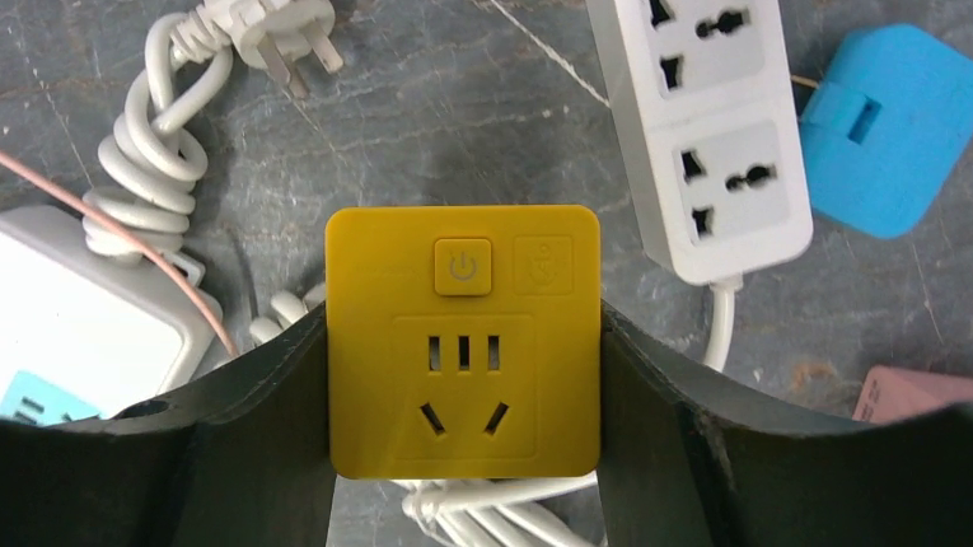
Q: If the blue adapter and the yellow cube socket swapped places, which way would the blue adapter have to move across the image, right or left?
A: left
Q: If this photo were cut into a left photo and a right photo, which one, left or right, would the blue adapter mostly fit into?
A: right
Q: Would an on-camera flash light the yellow cube socket more strongly than the blue adapter?
A: yes
Q: Suppose a cable pulls the blue adapter and the yellow cube socket toward the lens at the same speed. Does the blue adapter arrive first?
A: no
